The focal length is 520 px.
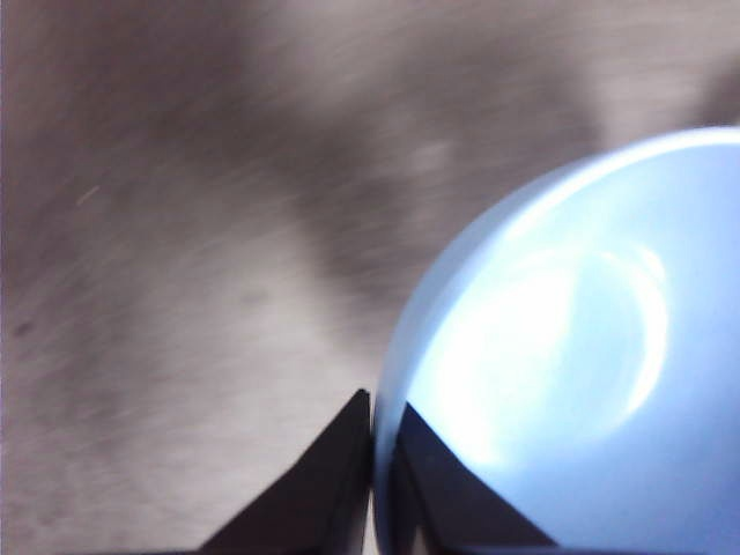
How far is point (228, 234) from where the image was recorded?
0.611 feet

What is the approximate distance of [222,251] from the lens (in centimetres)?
18.6

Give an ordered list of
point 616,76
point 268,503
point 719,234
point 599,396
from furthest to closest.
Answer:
point 616,76
point 599,396
point 719,234
point 268,503

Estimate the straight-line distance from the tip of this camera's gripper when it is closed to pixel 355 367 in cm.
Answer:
8.3

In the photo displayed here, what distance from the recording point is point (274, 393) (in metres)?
0.197

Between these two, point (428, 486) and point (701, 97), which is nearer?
point (428, 486)

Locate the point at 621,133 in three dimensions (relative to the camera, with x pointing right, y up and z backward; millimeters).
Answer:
(105, 63, -229)

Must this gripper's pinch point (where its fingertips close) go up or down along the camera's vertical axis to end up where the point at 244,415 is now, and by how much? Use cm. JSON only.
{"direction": "down", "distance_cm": 2.1}

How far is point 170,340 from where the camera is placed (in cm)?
18.5

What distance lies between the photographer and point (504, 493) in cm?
15.9

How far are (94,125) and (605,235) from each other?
6.44 inches

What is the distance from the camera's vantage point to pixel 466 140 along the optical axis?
208mm

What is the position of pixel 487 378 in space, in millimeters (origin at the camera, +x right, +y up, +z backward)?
(34, -31, -164)

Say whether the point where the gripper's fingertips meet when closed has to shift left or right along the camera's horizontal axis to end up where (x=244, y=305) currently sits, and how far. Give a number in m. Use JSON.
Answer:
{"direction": "left", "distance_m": 0.050}

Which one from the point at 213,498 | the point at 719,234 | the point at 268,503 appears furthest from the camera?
the point at 213,498

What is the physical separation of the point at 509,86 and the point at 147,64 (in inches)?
5.24

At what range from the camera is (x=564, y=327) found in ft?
0.548

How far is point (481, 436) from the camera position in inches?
6.44

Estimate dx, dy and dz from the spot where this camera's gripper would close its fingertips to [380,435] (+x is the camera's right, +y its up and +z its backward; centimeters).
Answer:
(-0.1, 0.0, 2.3)

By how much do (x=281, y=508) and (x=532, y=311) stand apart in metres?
0.112

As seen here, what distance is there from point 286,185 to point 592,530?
0.487 feet

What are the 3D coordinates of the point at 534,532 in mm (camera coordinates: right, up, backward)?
(20, -33, -69)

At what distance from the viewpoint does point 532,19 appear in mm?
209

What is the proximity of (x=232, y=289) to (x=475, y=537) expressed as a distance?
140 mm

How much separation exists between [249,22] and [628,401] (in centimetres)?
17.7

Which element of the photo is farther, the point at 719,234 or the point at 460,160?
the point at 460,160
